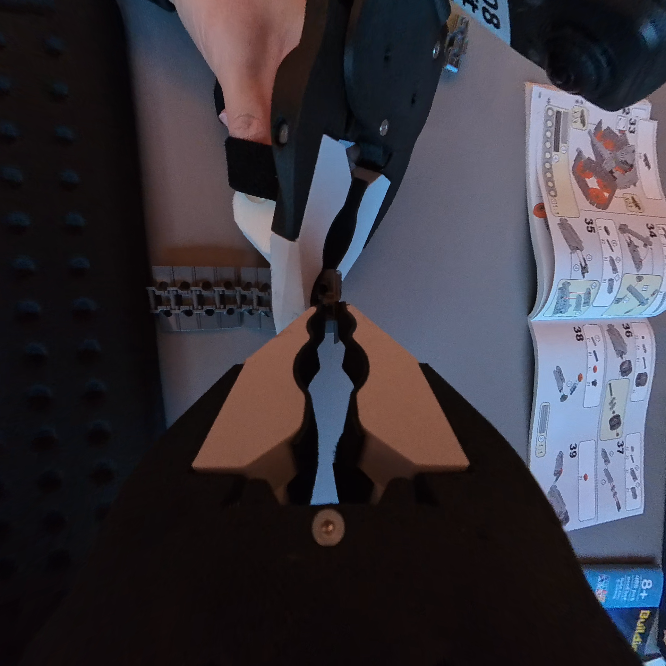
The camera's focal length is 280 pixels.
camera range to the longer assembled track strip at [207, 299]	169 mm
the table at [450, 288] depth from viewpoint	212 mm
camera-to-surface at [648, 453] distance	258 mm
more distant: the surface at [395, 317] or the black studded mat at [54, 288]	The surface at [395, 317]
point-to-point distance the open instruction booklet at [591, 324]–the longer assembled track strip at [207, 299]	301 mm
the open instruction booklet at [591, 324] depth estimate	235 mm
